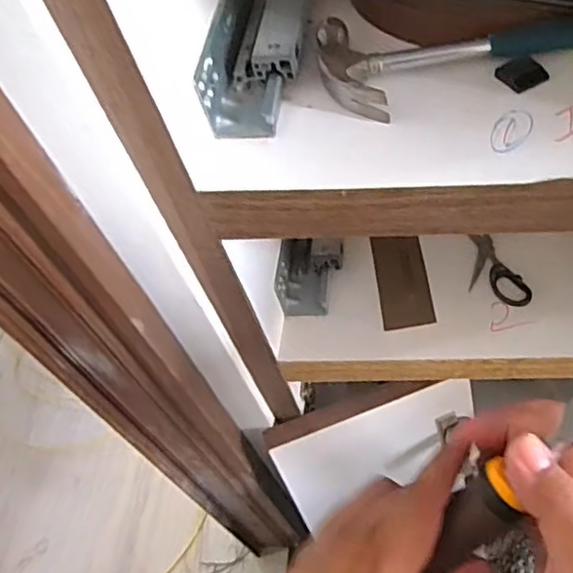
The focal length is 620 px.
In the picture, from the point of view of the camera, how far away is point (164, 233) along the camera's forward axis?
44.6cm

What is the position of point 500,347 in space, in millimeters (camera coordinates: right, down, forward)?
(197, 56, 536)

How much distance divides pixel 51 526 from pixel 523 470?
3.241 feet

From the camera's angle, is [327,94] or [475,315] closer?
[327,94]

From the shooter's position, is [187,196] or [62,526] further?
[62,526]

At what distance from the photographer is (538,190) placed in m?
0.360

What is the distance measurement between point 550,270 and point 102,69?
1.391 feet

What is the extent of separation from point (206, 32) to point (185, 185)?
106 millimetres

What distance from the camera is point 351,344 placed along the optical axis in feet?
1.885

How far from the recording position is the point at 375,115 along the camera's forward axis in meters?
0.416

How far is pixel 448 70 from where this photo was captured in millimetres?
430

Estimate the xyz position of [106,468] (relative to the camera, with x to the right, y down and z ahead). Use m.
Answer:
(-0.284, 0.303, 1.100)

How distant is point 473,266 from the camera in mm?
594

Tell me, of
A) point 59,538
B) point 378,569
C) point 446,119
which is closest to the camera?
point 378,569

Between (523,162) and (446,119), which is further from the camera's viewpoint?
(446,119)

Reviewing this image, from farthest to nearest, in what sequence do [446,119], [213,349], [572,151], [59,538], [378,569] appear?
[59,538] → [213,349] → [446,119] → [572,151] → [378,569]

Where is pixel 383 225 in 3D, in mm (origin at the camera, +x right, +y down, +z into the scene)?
(68, -41, 410)

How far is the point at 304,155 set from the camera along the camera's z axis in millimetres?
413

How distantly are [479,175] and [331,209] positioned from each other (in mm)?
97

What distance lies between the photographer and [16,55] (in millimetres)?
337

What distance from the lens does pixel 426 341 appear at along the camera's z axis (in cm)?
55.9

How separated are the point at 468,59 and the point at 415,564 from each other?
33.7 cm

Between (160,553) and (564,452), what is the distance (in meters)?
0.874
